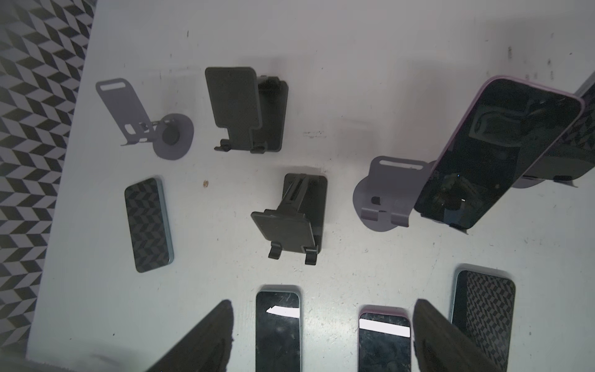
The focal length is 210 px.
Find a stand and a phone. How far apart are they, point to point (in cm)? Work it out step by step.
Stand: at (290, 225), depth ~ 24.2 cm
Phone: at (143, 195), depth ~ 37.4 cm
Difference across the image ~ 28.5 cm
Depth difference = 37.4 - 24.2 = 13.2 cm
Straight-line distance = sqrt(difference across the image**2 + depth difference**2) = sqrt(28.5**2 + 13.2**2) = 31.4 cm
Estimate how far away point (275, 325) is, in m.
0.31
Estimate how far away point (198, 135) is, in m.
0.38
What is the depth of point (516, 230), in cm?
27.8
